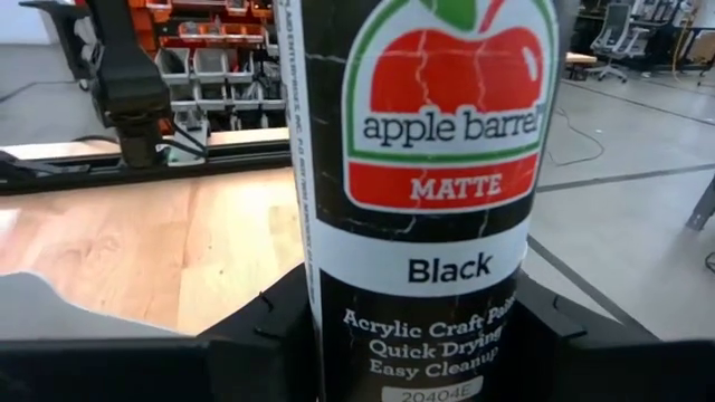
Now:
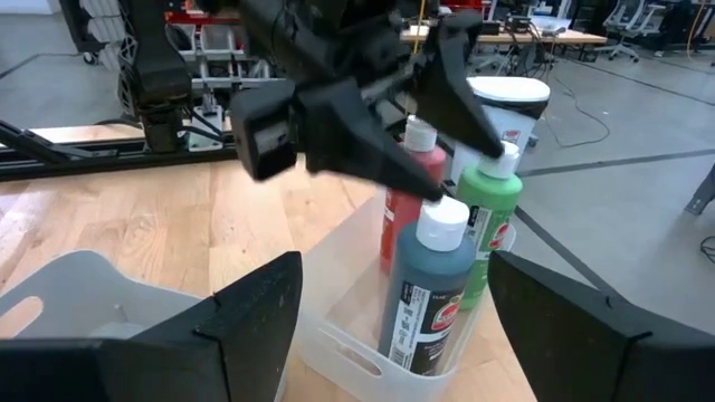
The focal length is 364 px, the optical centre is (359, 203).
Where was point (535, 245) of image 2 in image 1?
[536, 264]
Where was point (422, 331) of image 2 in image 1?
hidden
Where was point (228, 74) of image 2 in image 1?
[221, 96]
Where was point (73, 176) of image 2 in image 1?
[39, 195]
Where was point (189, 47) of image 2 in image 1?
[182, 70]
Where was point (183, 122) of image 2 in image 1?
[164, 136]
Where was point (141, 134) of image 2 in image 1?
[117, 149]
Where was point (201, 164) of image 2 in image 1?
[182, 180]
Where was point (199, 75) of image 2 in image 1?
[192, 97]
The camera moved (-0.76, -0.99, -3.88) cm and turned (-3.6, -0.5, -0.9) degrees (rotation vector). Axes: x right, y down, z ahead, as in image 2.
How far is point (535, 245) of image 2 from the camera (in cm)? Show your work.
In image 1: (536, 264)
Lens distortion: small
Corrected for the turn = (536, 264) rotated by (3.6, 0.5, 0.9) degrees = (538, 244)
Parallax in x = 538 - 535 = 3 px, too small to triangulate
Estimated depth ~ 174.6 cm
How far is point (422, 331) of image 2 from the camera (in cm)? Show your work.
In image 1: hidden, so can't triangulate
Estimated depth ~ 23.5 cm
